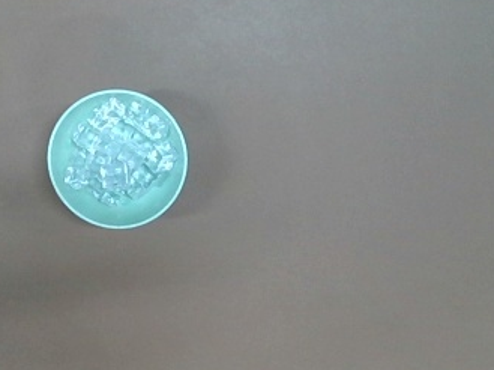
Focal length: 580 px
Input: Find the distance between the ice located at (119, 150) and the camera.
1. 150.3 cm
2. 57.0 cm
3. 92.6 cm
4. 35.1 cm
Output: 2
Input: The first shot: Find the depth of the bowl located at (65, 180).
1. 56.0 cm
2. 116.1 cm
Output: 1
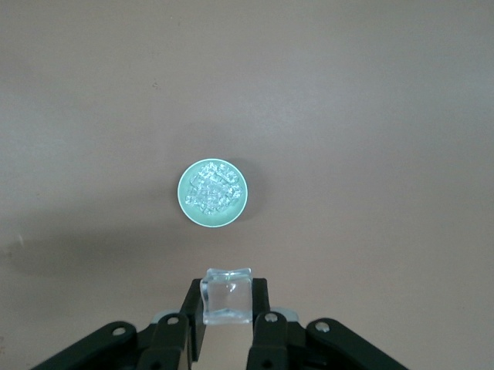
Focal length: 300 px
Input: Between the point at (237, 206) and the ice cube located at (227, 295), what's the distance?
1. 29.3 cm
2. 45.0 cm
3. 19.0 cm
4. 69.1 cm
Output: 2
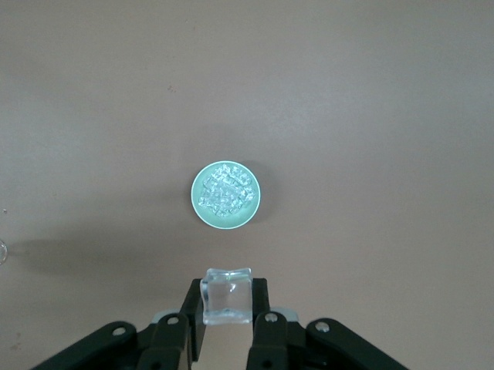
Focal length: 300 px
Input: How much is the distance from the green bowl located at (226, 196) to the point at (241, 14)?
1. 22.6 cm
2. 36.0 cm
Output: 2
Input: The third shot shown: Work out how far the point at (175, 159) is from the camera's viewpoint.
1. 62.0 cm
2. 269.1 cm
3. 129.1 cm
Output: 1
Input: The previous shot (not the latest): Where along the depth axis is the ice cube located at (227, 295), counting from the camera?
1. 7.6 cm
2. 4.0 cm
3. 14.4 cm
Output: 3
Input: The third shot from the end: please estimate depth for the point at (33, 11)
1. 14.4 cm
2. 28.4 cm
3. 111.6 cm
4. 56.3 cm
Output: 4
